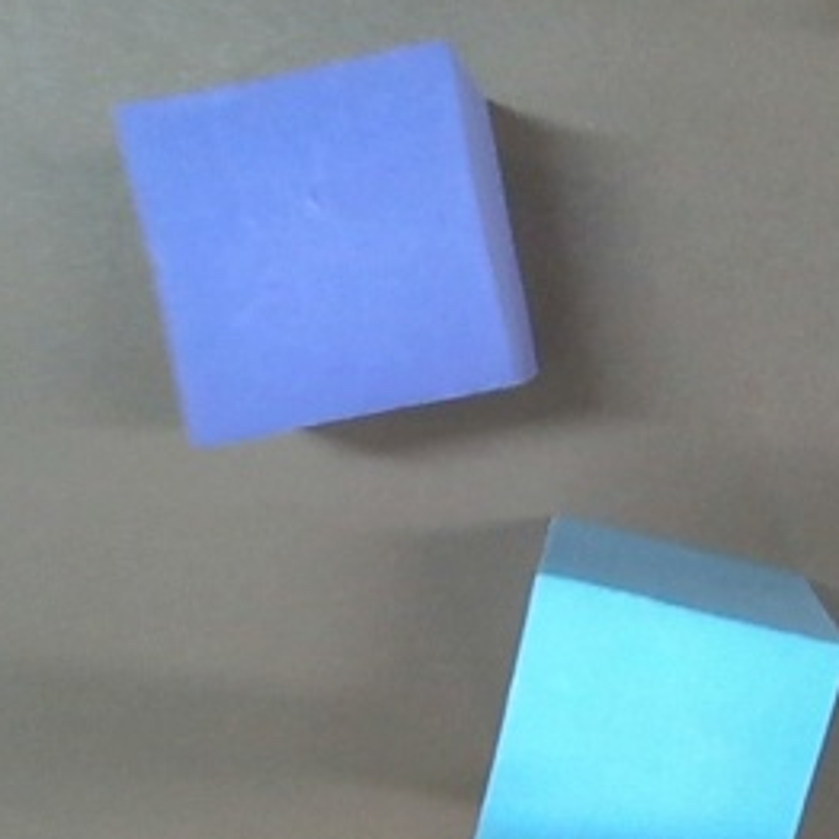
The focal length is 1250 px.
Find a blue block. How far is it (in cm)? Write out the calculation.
Pixel: (318, 209)
Endpoints: (293, 76), (363, 415)
Apparent size = √((363 - 293)² + (415 - 76)²) = 346 px
Actual size ≈ 5.7 cm
Distance from the camera = focal length · actual size / apparent size = 1250 · 5.7 / 346 = 20.6 cm
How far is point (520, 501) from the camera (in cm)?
28.3
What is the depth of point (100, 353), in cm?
27.6
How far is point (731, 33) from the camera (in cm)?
26.0
